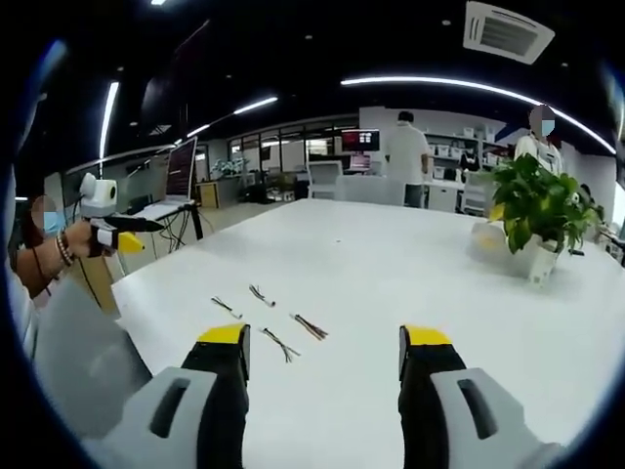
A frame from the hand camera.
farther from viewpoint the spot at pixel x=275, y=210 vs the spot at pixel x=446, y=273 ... the spot at pixel x=275, y=210
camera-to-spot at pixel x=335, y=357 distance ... 25.4 centimetres
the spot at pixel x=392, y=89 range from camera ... 396.0 centimetres
